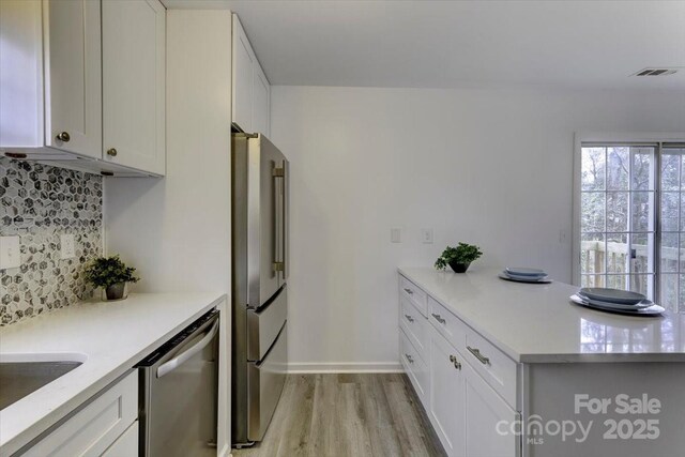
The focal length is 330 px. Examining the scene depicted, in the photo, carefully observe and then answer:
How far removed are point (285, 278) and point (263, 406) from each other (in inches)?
32.2

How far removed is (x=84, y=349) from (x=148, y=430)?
0.32 metres

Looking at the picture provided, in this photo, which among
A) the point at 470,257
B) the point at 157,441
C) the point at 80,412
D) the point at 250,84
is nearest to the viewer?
the point at 80,412

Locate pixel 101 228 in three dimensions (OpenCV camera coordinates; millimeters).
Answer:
(-1261, 0, 1729)

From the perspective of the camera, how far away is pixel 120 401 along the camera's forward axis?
0.93 metres

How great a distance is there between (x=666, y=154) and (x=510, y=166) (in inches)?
56.0

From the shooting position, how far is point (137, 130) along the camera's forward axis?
58.6 inches

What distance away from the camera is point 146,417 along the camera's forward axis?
40.2 inches

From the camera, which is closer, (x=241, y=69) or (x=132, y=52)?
(x=132, y=52)

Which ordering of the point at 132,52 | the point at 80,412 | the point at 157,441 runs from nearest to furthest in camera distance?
the point at 80,412
the point at 157,441
the point at 132,52

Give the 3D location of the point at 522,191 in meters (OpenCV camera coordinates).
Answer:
(1.55, -0.32, 2.85)

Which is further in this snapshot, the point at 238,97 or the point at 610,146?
the point at 610,146

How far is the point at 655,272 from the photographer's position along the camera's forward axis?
290 cm

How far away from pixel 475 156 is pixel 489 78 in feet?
2.00

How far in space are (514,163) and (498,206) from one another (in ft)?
1.29

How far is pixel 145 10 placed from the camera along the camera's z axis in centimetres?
156

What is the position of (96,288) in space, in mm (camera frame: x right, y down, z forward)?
(-1208, 295, 1628)

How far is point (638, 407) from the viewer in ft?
3.45

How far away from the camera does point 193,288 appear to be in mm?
1760

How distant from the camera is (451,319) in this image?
1572 millimetres

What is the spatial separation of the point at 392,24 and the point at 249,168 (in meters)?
1.15

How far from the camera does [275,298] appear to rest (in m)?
2.19

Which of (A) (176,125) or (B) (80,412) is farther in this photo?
(A) (176,125)
